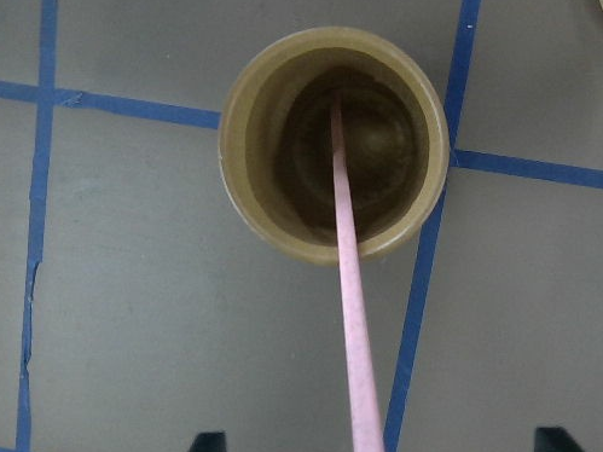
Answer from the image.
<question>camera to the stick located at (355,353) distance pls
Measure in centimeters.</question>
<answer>16.2 centimeters</answer>
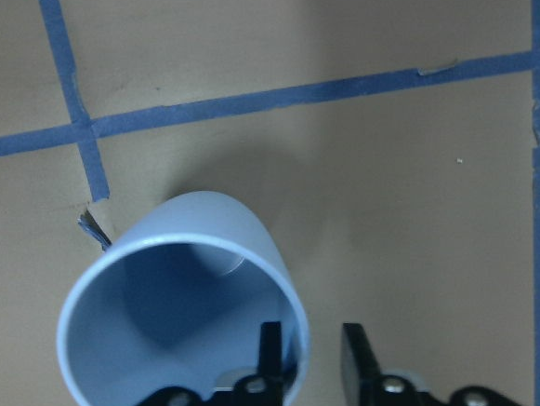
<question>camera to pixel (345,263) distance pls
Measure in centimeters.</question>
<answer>24.6 centimeters</answer>
